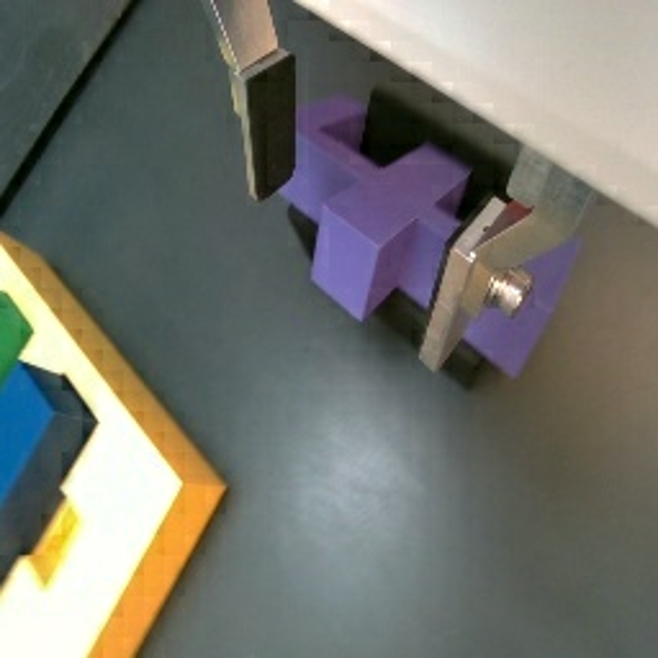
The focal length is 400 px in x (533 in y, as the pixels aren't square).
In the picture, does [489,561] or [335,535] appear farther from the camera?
[335,535]

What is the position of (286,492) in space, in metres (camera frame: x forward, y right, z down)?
(0.245, -0.021, 0.073)

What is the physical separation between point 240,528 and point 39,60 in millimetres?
353

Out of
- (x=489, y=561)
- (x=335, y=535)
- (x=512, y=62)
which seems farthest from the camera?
(x=335, y=535)

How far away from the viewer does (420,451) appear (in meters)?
0.23

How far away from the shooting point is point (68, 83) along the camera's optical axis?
0.36 meters

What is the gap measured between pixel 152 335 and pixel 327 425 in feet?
0.47

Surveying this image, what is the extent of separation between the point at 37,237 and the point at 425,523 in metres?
0.36

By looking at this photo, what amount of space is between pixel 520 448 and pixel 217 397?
187 mm

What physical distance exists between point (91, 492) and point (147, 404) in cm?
5.2

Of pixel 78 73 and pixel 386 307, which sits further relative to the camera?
pixel 78 73

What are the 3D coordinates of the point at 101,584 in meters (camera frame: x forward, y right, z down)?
(0.203, -0.112, 0.097)

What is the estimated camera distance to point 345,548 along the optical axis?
0.23 metres

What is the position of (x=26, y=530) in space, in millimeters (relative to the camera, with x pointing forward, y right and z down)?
(218, -161, 82)

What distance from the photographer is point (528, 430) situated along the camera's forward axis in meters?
0.22

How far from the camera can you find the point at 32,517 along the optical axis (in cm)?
21.7

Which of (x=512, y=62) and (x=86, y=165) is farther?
(x=86, y=165)

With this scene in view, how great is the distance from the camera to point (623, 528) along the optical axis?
200mm

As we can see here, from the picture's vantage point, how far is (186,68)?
13.73 inches

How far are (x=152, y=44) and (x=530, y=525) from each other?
0.41m

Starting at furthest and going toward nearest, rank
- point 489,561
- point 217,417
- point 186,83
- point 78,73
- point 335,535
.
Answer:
point 78,73, point 186,83, point 217,417, point 335,535, point 489,561

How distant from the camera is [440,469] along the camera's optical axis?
8.95 inches

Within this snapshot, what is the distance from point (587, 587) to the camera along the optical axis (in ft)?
0.65
